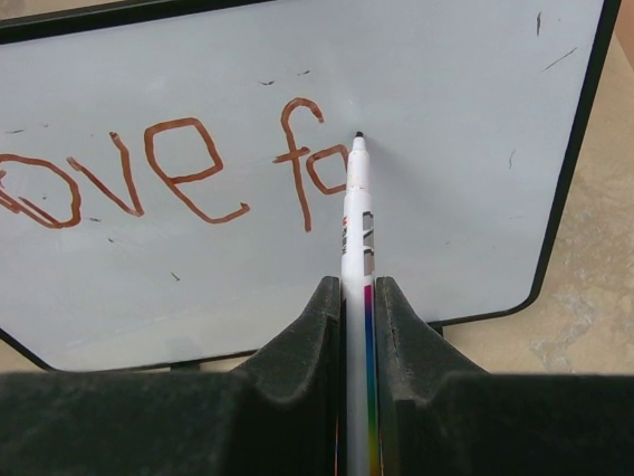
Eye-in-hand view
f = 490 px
**For this image, determine the depth of pixel (469, 365). In m, please.**
0.080 meters from the camera.

**Pixel (459, 236) is how far from the camera? In m, please.**
Around 0.232 meters.

**Distance of pixel (101, 168) from the lens? In m, please.**
It's 0.196 meters away.

**in the picture how much farther away pixel (18, 132) is than pixel (320, 339)
In m, please.**
Pixel (18, 132) is farther by 0.090 meters.

**Estimate the distance between the camera and pixel (54, 83). In m, please.**
Somewhere near 0.169 meters.

**Can you tell how far pixel (255, 153) is from the camera? In m, please.**
0.192 meters, roughly.

